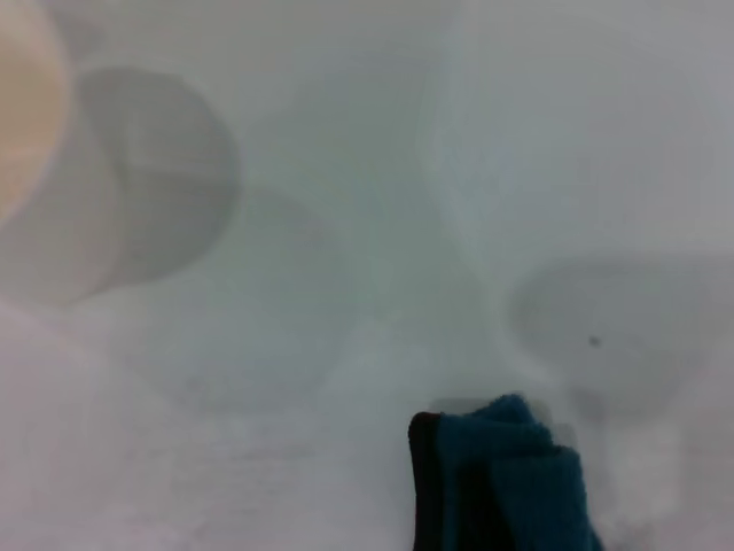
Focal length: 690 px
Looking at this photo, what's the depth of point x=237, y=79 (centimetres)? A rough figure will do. ~24cm
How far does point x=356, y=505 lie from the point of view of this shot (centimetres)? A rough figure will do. ~20cm
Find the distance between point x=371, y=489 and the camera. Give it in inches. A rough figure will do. ~8in
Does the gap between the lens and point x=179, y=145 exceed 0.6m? no
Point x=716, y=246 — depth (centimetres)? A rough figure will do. ~23cm
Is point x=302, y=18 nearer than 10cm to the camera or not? no
